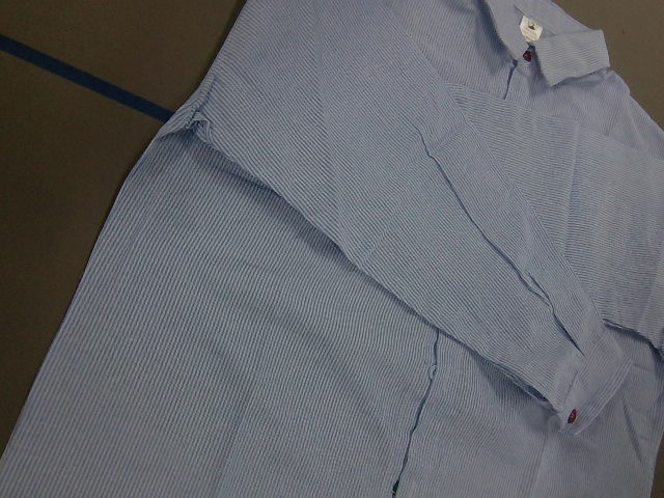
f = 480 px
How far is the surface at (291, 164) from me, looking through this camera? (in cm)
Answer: The camera is 37.0cm from the surface at (291, 164).
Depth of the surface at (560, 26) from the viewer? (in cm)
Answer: 50.6cm, roughly.
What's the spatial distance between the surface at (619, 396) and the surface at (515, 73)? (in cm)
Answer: It comes to 33.3cm.
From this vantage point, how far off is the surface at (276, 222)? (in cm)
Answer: Approximately 36.1cm.
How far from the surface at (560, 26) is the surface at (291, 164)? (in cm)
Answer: ~34.9cm
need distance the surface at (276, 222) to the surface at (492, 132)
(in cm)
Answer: approx 22.8cm
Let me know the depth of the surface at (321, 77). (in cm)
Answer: Close to 39.1cm.
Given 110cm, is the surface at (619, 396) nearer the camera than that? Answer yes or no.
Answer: Yes
